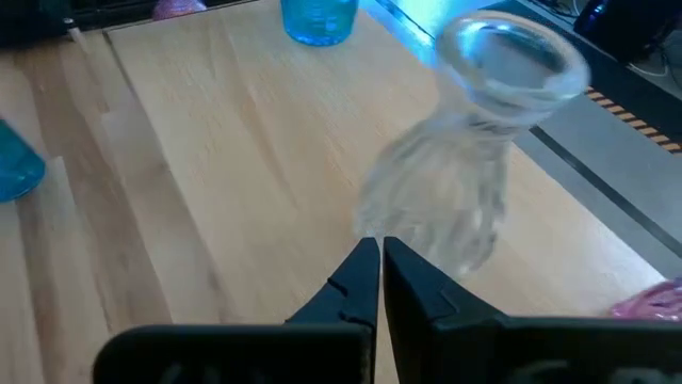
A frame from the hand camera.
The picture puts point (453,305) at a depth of 64 mm.
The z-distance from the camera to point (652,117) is 1878 mm.
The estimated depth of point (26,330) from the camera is 264 mm.
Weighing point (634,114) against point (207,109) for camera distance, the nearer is point (207,109).
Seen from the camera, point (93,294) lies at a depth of 284 mm.
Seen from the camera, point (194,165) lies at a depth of 191 mm.
